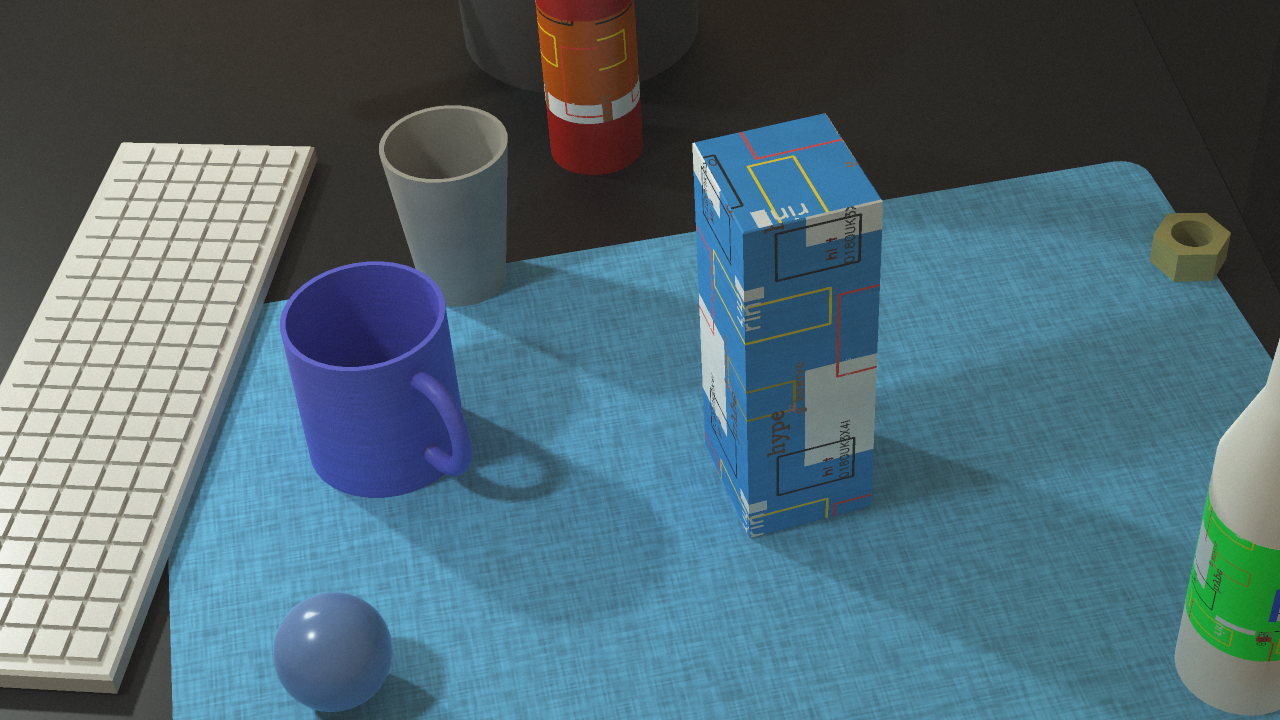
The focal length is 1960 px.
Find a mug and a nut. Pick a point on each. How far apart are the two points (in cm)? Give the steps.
Mug: at (383, 403), depth ~ 100.6 cm
Nut: at (1190, 247), depth ~ 113.7 cm
Difference across the image ~ 45.8 cm
Depth difference = 113.7 - 100.6 = 13.1 cm
Total distance = sqrt(difference across the image**2 + depth difference**2) = sqrt(45.8**2 + 13.1**2) = 47.6 cm
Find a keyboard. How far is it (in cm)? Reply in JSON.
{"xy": [128, 396], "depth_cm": 109.9}
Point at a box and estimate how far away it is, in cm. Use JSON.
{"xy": [788, 320], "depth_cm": 92.2}
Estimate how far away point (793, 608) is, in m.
0.980
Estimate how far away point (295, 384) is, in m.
1.024
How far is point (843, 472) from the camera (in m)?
1.004
